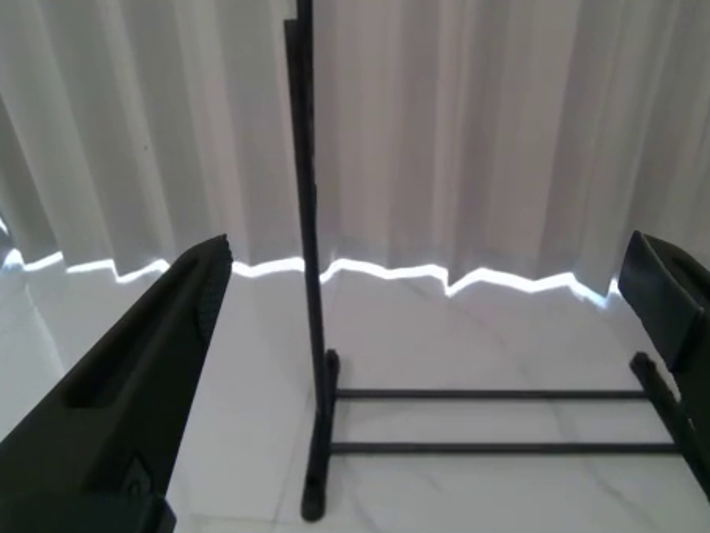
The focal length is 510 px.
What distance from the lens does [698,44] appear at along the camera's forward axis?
1094 millimetres

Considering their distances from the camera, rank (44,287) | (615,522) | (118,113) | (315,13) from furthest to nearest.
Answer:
(44,287)
(118,113)
(315,13)
(615,522)

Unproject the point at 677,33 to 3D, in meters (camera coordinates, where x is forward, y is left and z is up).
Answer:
(1.088, -0.724, 0.523)

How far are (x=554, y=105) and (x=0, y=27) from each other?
1305mm

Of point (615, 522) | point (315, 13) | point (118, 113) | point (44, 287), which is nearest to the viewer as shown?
point (615, 522)

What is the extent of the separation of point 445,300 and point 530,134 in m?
0.486

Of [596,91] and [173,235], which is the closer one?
[596,91]

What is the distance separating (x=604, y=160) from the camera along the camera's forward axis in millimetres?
1256

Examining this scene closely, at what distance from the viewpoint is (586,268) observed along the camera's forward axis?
1.401 m

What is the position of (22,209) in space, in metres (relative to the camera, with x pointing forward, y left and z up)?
(1.461, 0.919, 0.159)

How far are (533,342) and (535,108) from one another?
1.882 ft

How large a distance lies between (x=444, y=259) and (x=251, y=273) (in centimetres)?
55.3

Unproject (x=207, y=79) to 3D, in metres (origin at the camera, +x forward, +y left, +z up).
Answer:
(1.245, 0.353, 0.451)

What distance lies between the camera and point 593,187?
4.263 ft

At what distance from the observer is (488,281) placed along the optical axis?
4.765ft

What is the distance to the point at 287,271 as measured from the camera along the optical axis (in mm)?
1478

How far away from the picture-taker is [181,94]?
127.7cm

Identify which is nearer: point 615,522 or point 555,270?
point 615,522

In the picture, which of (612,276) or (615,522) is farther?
(612,276)

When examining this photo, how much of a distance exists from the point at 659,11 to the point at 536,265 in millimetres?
677

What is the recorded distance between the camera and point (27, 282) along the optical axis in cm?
146.2

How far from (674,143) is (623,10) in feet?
1.158

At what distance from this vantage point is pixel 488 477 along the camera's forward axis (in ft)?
3.035
